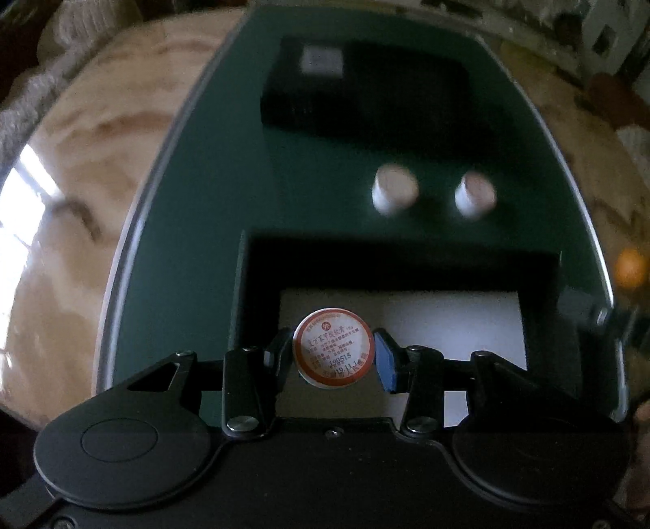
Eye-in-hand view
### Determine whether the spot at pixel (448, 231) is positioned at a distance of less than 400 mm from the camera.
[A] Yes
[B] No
[A]

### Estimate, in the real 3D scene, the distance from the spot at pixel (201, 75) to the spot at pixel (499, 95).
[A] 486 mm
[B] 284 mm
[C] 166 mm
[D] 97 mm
[A]

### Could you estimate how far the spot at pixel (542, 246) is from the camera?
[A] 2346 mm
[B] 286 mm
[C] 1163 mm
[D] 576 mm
[B]

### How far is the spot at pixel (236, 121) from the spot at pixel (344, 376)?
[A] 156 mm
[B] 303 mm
[B]

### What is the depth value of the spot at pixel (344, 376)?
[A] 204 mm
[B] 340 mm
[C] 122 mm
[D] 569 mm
[C]

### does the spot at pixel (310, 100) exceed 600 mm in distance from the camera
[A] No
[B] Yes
[A]

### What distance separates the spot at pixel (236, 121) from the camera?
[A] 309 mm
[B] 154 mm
[A]

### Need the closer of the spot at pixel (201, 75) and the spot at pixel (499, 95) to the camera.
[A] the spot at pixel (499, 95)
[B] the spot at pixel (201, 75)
[B]

